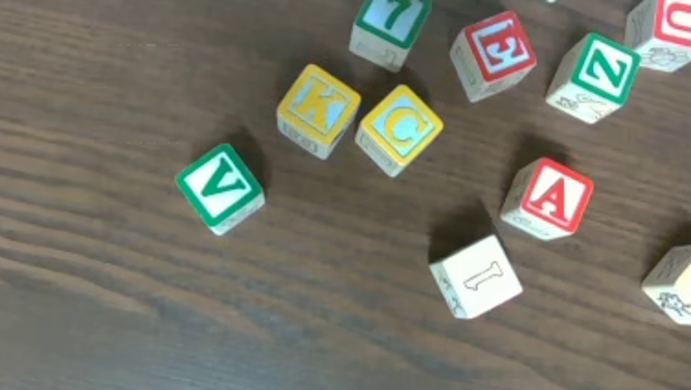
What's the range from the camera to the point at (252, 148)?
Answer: About 31.0cm.
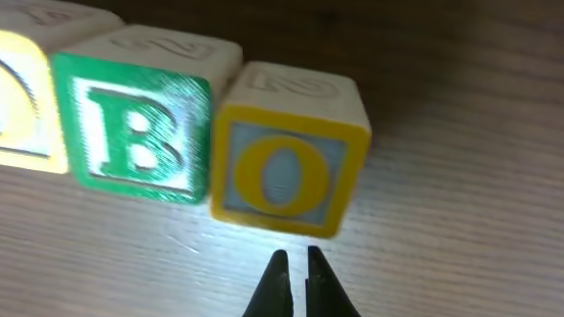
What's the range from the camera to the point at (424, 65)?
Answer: About 8.4cm.
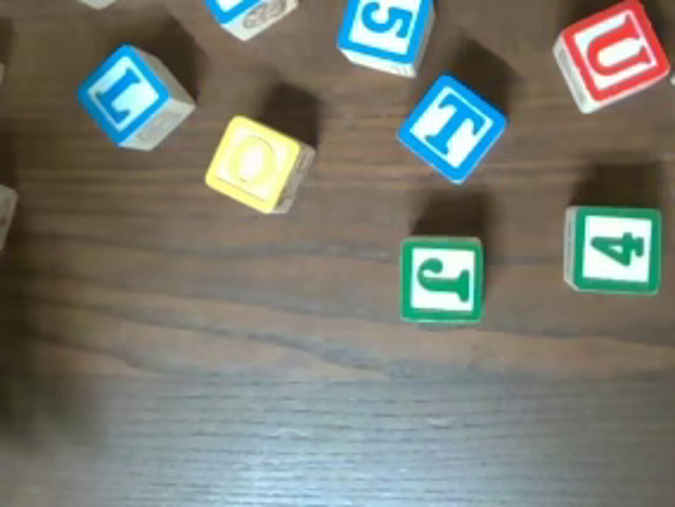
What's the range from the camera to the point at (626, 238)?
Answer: About 27.5cm.
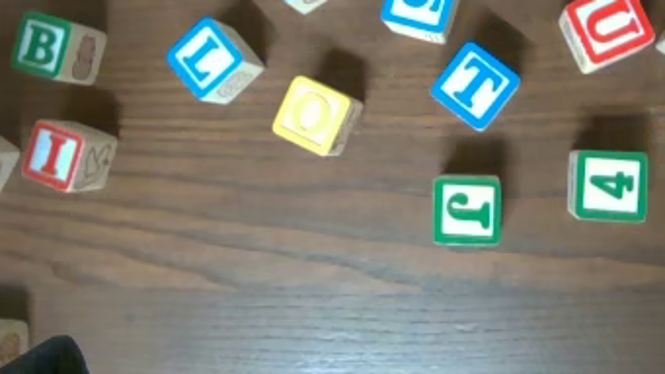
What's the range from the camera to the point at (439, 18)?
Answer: About 28.0cm.
